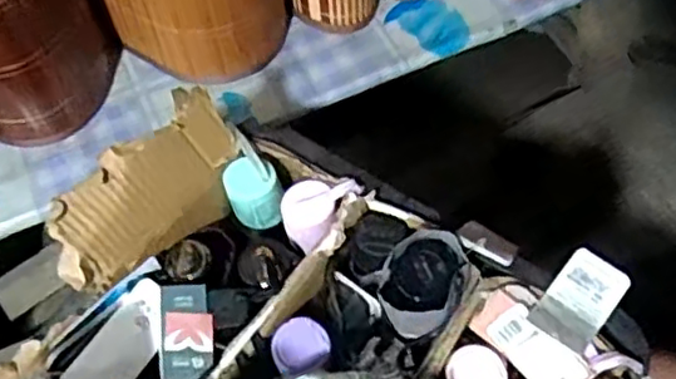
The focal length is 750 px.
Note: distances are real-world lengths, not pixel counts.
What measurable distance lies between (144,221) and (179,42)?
242mm

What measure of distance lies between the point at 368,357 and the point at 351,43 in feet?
1.264

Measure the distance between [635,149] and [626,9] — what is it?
8.50 inches

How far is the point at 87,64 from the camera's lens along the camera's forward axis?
2.374ft

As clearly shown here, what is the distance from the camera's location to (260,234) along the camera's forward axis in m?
0.582

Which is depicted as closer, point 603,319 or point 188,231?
point 603,319

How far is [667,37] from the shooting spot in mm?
1359

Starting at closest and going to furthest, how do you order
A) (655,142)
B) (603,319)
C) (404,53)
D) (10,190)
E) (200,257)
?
(603,319) → (200,257) → (10,190) → (404,53) → (655,142)

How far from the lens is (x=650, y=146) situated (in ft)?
3.842

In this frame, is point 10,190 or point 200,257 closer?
point 200,257

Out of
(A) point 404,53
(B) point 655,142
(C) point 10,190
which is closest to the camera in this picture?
(C) point 10,190

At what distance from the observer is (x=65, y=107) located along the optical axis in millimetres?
704

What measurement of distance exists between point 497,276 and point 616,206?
0.755 m

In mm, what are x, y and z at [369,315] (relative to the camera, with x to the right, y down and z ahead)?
(22, 89, 533)

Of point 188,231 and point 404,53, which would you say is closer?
point 188,231

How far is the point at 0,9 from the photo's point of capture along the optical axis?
598mm

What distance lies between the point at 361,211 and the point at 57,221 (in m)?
0.211

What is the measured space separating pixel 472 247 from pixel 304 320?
0.123 m

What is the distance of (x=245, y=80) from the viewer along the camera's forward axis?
75.7 cm

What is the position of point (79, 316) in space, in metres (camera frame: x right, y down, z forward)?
(-0.180, 0.089, 0.520)

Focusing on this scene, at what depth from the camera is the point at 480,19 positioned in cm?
78.7

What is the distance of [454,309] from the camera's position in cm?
49.3

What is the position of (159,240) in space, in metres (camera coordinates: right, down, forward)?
(-0.131, 0.037, 0.550)
